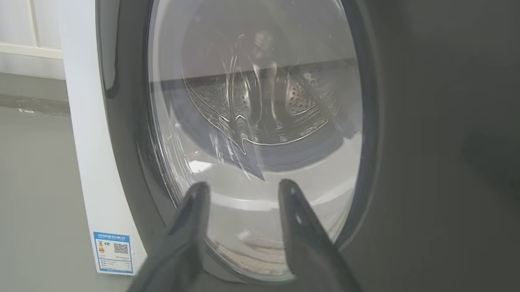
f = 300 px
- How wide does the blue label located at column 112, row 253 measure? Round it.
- 8 centimeters
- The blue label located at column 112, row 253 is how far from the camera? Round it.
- 60 centimeters
